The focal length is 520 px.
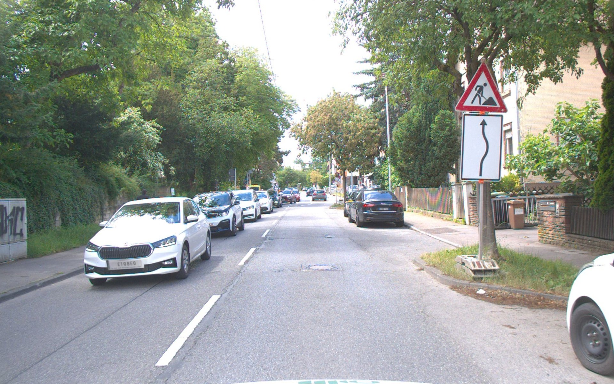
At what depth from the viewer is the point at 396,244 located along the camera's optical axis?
1444 cm

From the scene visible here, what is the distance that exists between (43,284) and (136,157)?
80.7 feet

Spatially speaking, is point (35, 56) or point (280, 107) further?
point (280, 107)

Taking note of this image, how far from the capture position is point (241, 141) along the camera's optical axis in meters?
45.5

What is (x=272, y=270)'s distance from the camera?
987cm

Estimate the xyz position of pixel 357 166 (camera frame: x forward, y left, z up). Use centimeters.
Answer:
(4379, -386, 179)

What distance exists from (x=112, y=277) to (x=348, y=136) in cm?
3023

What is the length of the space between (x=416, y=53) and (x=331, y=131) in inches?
1190

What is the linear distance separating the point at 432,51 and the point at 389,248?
6.29 metres

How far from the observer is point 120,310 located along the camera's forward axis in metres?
7.15

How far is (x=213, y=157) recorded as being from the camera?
50457 millimetres

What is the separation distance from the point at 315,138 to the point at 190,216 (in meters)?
31.9

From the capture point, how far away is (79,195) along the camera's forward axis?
827 inches

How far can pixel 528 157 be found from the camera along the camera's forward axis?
18208 millimetres

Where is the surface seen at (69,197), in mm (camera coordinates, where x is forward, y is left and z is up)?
(20106, 9434, -316)

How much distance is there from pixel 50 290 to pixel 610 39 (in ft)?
32.3

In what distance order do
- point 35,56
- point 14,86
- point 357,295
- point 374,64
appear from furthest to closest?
point 35,56, point 14,86, point 374,64, point 357,295

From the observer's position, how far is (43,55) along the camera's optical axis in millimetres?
15284

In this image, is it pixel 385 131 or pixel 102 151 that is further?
pixel 385 131

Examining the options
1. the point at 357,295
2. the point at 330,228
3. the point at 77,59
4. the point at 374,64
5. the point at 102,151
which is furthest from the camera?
the point at 102,151

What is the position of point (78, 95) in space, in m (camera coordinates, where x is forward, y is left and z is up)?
(22.62, 10.24, 3.88)

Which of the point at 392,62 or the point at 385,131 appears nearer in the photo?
the point at 392,62

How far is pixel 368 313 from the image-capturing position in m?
6.50
